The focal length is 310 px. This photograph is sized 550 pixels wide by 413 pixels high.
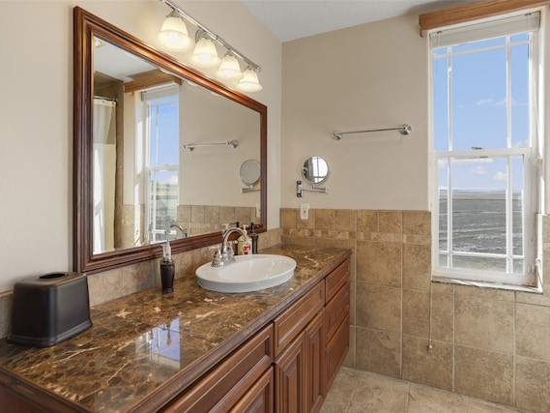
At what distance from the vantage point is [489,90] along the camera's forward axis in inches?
81.0

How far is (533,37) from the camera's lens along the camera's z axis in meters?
1.93

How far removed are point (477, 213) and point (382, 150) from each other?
2.48 feet

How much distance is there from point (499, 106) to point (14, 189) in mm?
2584

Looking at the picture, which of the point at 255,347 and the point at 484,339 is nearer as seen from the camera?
the point at 255,347

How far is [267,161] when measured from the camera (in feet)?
7.64

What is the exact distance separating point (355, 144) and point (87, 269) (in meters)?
1.88

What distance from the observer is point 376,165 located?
2.23 meters

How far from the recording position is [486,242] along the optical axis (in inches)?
81.7

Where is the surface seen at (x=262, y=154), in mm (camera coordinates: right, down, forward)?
(-91, -382, 2257)

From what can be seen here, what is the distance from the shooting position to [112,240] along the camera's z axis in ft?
3.93

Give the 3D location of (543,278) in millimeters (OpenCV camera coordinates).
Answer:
(1589, 423, 1836)

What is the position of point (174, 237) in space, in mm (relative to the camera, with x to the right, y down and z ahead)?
(-495, 153, 1511)

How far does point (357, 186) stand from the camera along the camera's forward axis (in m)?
2.29

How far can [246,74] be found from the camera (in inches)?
74.4

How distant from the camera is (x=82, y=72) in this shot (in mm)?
1063

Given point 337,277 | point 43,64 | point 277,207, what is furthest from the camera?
point 277,207

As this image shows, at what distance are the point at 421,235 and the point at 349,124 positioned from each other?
0.95 m

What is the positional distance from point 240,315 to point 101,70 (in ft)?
3.40

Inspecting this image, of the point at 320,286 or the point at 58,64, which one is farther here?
the point at 320,286

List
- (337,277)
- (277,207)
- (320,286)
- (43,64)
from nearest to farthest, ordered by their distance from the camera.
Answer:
(43,64) → (320,286) → (337,277) → (277,207)

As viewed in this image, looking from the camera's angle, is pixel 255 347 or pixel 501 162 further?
pixel 501 162

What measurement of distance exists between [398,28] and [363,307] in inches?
78.8
